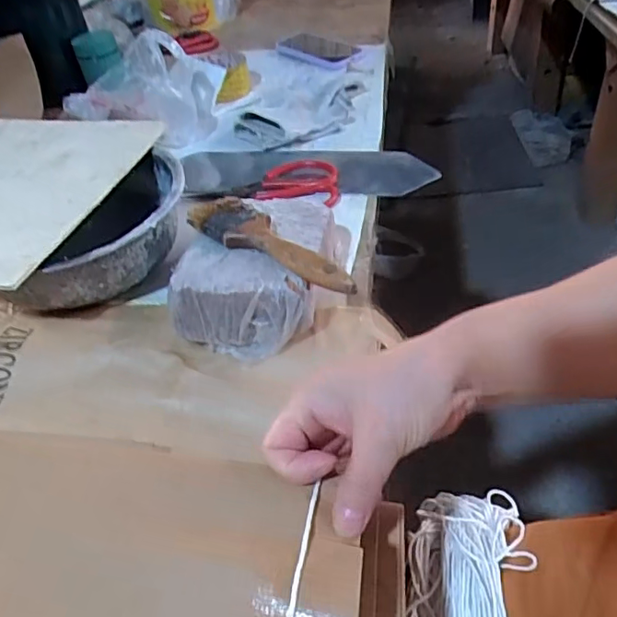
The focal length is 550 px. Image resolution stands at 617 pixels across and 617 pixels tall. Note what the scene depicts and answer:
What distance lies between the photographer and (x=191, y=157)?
29.79 inches

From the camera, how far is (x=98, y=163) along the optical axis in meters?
0.562

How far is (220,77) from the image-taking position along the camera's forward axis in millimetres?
838

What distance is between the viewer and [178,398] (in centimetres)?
42.4

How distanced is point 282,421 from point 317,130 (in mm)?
532

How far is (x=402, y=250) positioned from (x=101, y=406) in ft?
4.277

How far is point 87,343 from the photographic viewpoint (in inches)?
18.35

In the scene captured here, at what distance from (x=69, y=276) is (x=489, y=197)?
158.6 cm

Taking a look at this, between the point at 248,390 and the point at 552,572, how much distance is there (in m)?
0.248

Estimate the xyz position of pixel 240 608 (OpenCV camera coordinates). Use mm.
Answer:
(-32, 143, 262)

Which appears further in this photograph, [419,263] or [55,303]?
[419,263]

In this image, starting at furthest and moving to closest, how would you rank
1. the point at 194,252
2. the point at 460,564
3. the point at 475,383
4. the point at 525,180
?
the point at 525,180 → the point at 194,252 → the point at 460,564 → the point at 475,383

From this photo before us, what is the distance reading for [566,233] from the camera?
1592mm

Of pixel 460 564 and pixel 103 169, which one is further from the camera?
pixel 103 169

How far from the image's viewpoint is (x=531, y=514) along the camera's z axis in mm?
1031

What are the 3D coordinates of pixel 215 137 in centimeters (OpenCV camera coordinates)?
(-13.0, -24.1, 77.7)

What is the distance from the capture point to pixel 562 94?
7.118 ft

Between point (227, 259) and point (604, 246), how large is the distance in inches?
57.48

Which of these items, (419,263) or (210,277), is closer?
(210,277)

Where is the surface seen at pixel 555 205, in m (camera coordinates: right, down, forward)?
(0.777, -0.323, 1.732)

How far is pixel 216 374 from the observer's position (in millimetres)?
434

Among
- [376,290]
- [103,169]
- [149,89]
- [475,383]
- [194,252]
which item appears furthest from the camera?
[376,290]

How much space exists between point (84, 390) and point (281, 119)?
0.445 m
